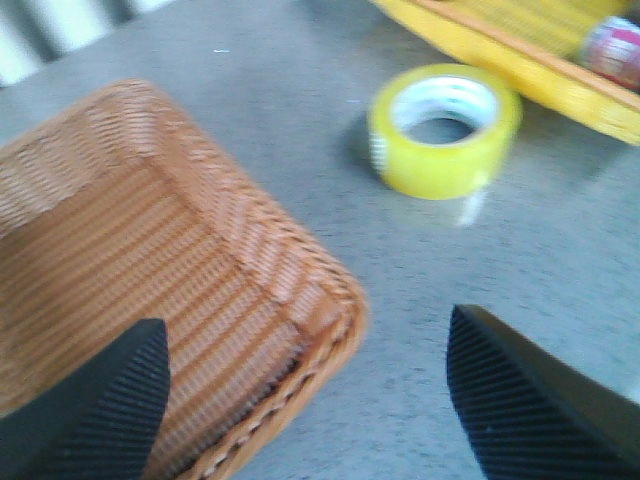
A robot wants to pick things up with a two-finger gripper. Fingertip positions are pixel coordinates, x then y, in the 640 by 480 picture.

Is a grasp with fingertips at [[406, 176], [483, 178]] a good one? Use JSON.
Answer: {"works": false, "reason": "finger_hits_object"}

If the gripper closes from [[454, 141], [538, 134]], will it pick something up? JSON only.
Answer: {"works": true}

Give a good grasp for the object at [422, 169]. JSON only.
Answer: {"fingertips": [[460, 123], [520, 120]]}

